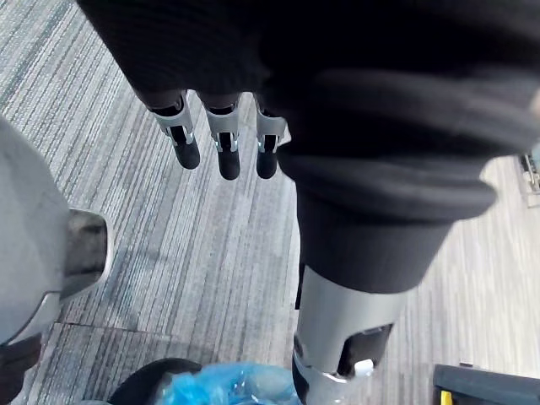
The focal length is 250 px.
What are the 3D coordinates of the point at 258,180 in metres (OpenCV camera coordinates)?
(-0.039, -0.067, 0.553)

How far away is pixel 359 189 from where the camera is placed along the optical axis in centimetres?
5.4

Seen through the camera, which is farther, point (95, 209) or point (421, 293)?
point (421, 293)

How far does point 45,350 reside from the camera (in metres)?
0.312

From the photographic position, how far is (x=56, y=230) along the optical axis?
0.451 ft

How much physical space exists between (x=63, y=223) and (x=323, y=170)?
0.523ft

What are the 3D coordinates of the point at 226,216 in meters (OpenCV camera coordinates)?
(-0.096, 0.011, 0.490)

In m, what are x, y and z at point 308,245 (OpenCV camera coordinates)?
(0.008, 0.009, 0.067)

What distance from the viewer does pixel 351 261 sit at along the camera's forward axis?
0.060 meters

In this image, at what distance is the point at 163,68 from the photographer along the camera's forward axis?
7.5 cm

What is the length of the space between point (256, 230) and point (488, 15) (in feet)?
1.639

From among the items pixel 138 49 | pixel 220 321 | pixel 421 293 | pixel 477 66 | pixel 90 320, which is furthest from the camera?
pixel 421 293

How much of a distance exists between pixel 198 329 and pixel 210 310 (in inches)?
1.30

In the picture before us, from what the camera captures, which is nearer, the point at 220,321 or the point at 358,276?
the point at 358,276

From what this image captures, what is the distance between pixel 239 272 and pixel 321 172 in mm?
455

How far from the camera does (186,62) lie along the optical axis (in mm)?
70

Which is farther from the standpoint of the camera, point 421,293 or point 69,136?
point 421,293

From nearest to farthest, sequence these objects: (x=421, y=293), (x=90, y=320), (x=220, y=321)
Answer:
(x=90, y=320)
(x=220, y=321)
(x=421, y=293)

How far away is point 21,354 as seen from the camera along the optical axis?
0.363 ft

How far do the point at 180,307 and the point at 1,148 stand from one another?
355 mm

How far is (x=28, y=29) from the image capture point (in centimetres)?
35.3

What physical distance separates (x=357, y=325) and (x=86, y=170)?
433 millimetres

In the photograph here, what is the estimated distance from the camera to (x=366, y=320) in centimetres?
6.5
